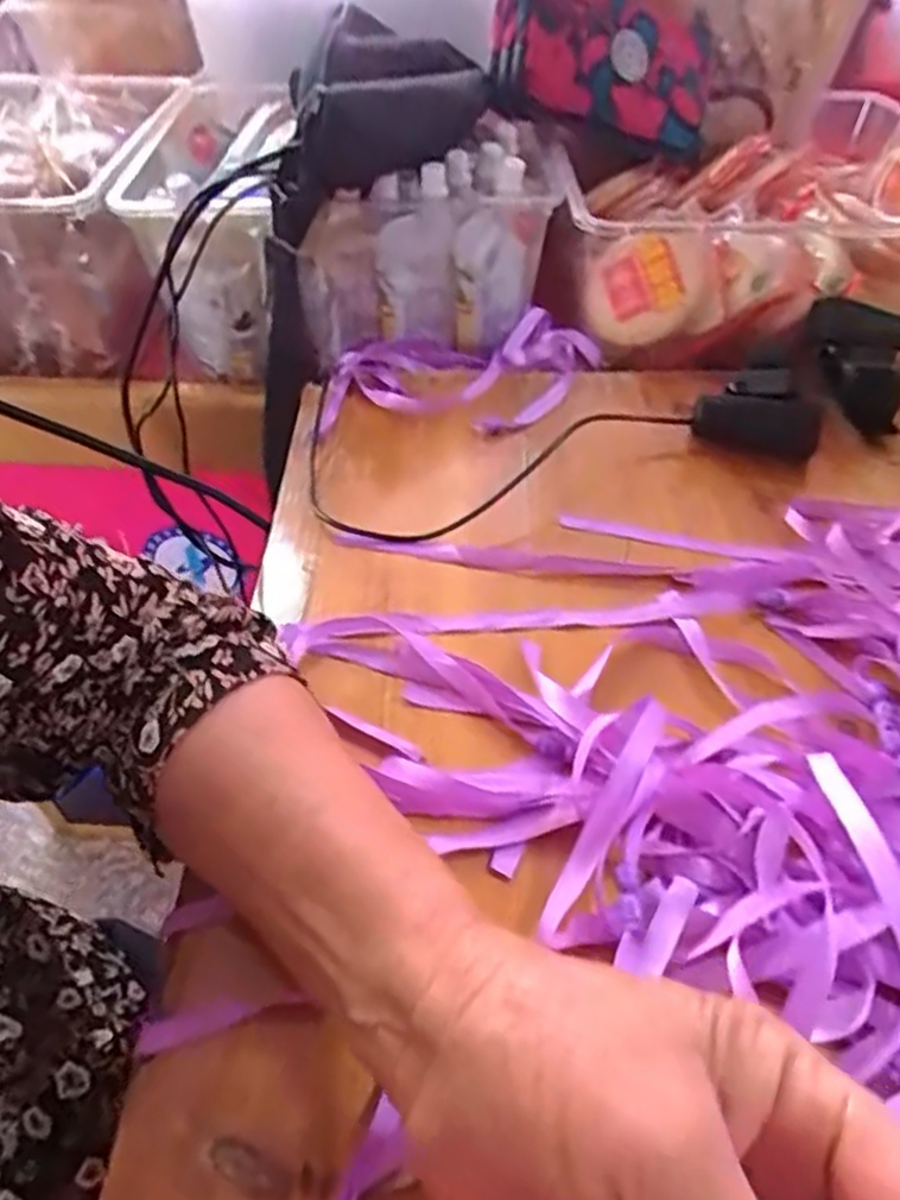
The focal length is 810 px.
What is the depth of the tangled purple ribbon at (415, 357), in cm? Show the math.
Edge pixels: (321, 415), (600, 351)
Actual size ≈ 19.3 cm
Size in the image = √((600 - 321)² + (415 - 351)²) = 286 px
Distance = focal length · actual size / size in the image = 810 · 19.3 / 286 = 54.7 cm
